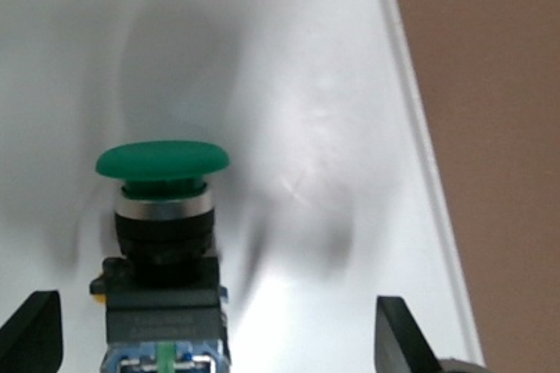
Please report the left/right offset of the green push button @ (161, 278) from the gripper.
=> 1.7 centimetres left
